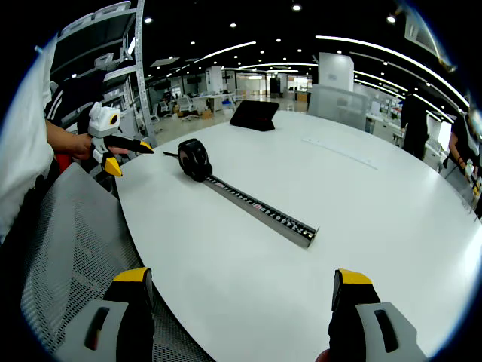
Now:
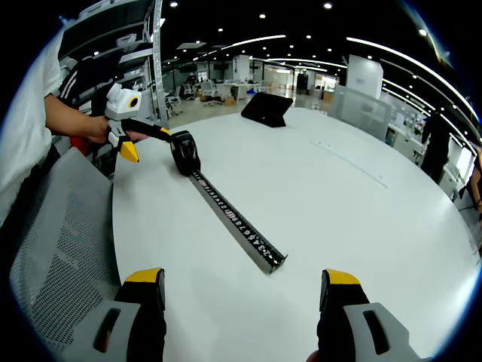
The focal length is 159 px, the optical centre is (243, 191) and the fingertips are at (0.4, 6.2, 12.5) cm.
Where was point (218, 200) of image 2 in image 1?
[241, 197]
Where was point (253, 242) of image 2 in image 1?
[286, 224]
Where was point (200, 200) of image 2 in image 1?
[223, 200]
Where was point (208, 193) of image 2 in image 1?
[229, 193]
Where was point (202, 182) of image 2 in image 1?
[220, 184]
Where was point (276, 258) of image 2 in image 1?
[310, 232]
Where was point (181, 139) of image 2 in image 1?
[194, 146]
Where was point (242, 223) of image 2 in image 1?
[271, 211]
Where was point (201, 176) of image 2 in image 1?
[216, 179]
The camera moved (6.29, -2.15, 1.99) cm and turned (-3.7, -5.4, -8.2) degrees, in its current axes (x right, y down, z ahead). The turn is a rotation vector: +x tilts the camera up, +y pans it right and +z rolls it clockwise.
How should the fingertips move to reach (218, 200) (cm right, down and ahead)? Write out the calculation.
Same point in image 1: (241, 197)
Lens distortion: small
Without the rotation = (241, 197) rotated by (3.7, 5.4, 8.2) degrees = (256, 187)
Parallax in x = 256 − 218 = 38 px
Pixels from centre = 256 − 243 = 13 px
Depth = (focal length × move right − pixels from centre × move ahead) ÷ parallax = (159 × 6.29 − 13 × 1.99) ÷ 38 = (1000.11 − 25.87) ÷ 38 = 974.24 ÷ 38 = 25.6 cm
Right of the camera = (x − centre x) × depth ÷ focal length = (218 − 243) × 25.6 ÷ 159 = -4.0 cm
Down from the camera = (y − centre y) × depth ÷ focal length = (200 − 191) × 25.6 ÷ 159 = 1.4 cm
Offset = (right, down, depth) − fingertips = (-4.0, 1.4, 25.6) − (0.4, 6.2, 12.5) = (-4.4, -4.8, 13.1) cm
Between the fingers? no
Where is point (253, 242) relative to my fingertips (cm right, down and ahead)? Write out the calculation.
Same point in image 1: (286, 224)
Lens distortion: small
Without the rotation = (286, 224) rotated by (3.7, 5.4, 8.2) degrees = (297, 221)
Parallax in x = 297 − 253 = 44 px
Pixels from centre = 297 − 243 = 54 px
Depth = (focal length × move right − pixels from centre × move ahead) ÷ parallax = (159 × 6.29 − 54 × 1.99) ÷ 44 = (1000.11 − 107.46) ÷ 44 = 892.65 ÷ 44 = 20.3 cm
Right of the camera ≈ 1.4 cm
Down from the camera ≈ 6.7 cm
Offset = (right, down, depth) − fingertips = (1.4, 6.7, 20.3) − (0.4, 6.2, 12.5) = (1.0, 0.5, 7.8) cm
Between the fingers? no
